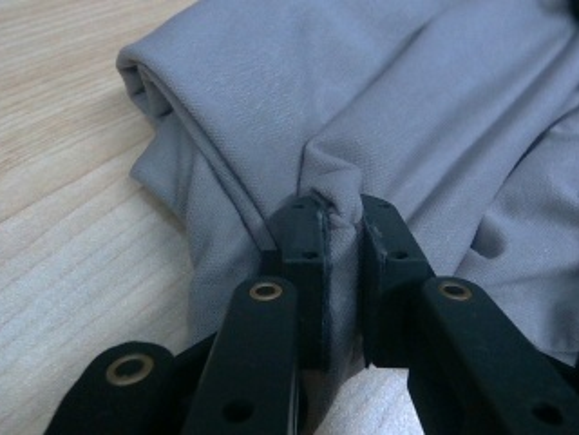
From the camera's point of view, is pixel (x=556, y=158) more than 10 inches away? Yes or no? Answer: No
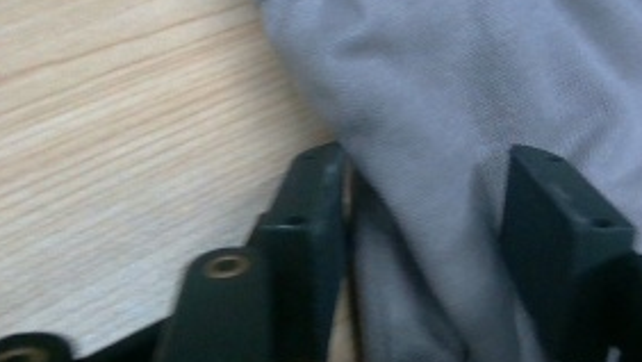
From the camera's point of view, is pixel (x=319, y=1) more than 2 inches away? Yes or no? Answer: Yes
